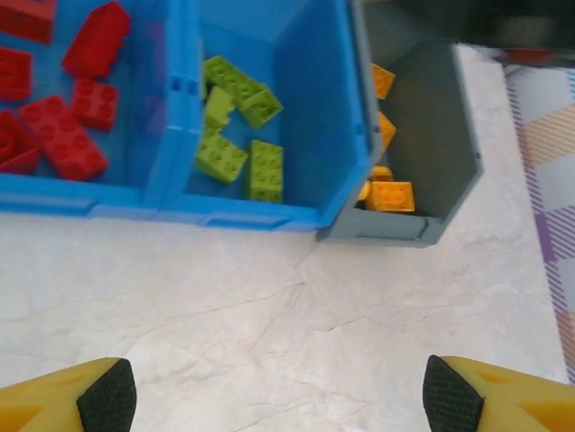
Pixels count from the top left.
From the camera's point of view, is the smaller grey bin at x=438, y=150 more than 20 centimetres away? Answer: Yes
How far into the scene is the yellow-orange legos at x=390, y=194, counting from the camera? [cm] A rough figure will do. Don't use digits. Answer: Forty-three centimetres
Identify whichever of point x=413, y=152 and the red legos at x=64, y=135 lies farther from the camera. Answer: Point x=413, y=152
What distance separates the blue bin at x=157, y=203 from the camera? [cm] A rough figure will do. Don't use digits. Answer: Twenty-eight centimetres
